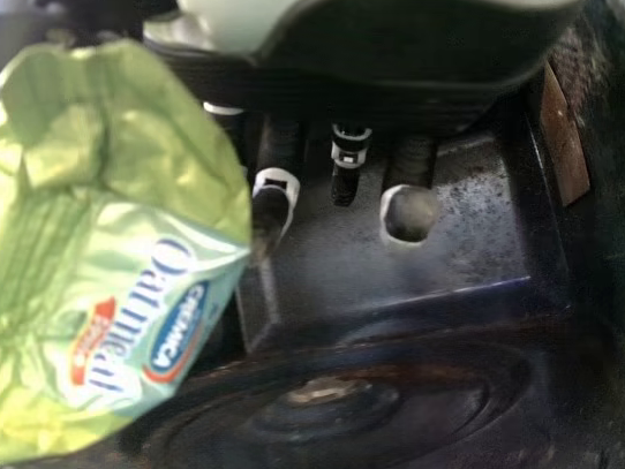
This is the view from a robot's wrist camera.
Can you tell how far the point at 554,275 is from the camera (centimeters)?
26.7 centimeters or so.
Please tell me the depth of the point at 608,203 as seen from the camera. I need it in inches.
It's about 4.7 inches away.
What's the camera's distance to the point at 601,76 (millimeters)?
Depth: 94 millimeters.
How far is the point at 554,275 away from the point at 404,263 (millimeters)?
Close to 116 millimeters.
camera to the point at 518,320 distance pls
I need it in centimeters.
It's about 26.5 centimeters away.
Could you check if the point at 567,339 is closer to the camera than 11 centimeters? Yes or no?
No
